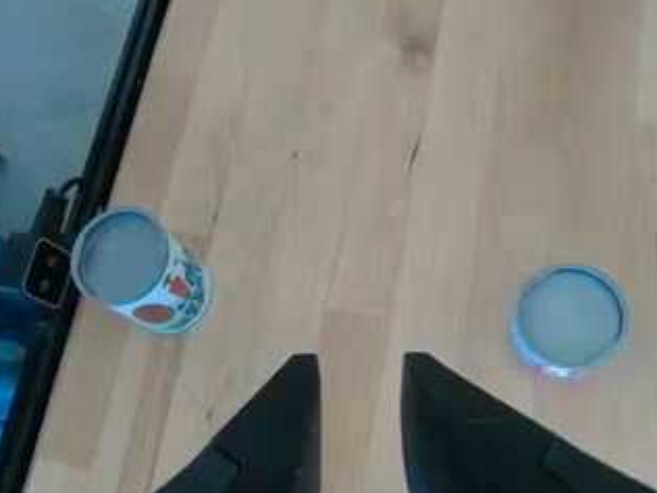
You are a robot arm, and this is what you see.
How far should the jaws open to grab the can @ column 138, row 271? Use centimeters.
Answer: From the image, the width of the can @ column 138, row 271 is estimated at 5.7 centimeters.
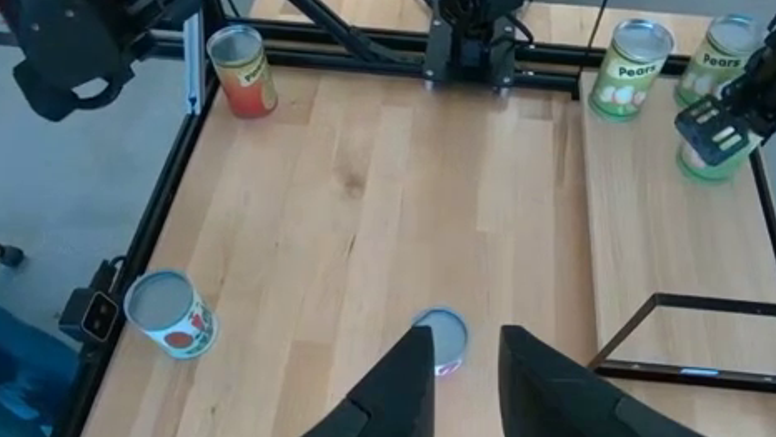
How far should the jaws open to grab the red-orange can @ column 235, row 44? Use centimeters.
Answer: From the image, the width of the red-orange can @ column 235, row 44 is estimated at 6.1 centimeters.
